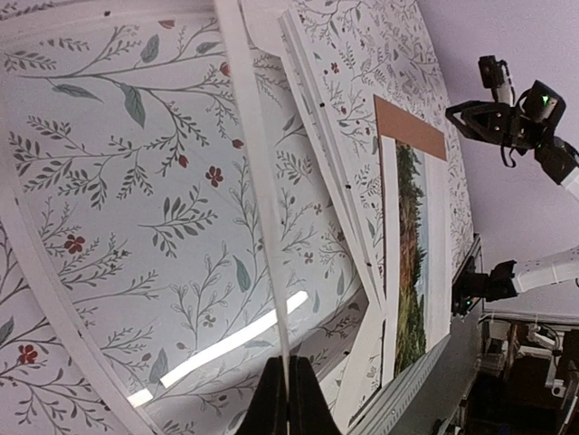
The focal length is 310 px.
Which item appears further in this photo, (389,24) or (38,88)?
(389,24)

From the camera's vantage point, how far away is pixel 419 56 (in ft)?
1.924

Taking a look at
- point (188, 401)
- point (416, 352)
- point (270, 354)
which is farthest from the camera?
point (416, 352)

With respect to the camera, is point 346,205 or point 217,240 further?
point 346,205

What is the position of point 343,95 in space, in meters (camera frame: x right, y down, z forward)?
(0.075, -0.155, 0.383)

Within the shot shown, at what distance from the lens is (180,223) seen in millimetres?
236

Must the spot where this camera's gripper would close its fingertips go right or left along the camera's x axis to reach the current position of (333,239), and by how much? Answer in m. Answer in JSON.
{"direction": "right", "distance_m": 0.054}

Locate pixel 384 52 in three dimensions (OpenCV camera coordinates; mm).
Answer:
(174, -284, 477)

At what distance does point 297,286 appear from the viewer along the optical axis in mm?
316

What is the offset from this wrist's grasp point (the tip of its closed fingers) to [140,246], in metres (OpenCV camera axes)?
(-0.110, -0.027, 0.120)

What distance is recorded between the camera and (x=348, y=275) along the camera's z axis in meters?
0.373

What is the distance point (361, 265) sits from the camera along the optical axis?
0.385 meters

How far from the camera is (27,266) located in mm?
148

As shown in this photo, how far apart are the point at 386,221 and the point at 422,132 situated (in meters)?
0.231

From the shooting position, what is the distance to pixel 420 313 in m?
0.509

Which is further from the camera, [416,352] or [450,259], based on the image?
[450,259]

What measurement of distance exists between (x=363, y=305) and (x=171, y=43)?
0.376 m

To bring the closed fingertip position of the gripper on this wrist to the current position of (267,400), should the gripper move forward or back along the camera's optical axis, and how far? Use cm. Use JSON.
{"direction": "back", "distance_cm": 2.7}

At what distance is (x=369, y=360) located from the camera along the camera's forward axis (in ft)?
1.328

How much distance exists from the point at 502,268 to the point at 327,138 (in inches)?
22.66

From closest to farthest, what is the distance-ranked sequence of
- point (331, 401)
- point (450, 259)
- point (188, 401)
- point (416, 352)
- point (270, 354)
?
point (188, 401) → point (270, 354) → point (331, 401) → point (416, 352) → point (450, 259)

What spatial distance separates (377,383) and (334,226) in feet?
0.900

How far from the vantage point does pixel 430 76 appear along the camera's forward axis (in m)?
0.616

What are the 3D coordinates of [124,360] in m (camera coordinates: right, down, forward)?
(-0.124, 0.112, 0.196)

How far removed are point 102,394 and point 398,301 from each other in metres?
0.418

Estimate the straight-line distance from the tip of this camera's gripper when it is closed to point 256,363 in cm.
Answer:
20.8

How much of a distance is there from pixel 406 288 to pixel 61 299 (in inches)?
18.49
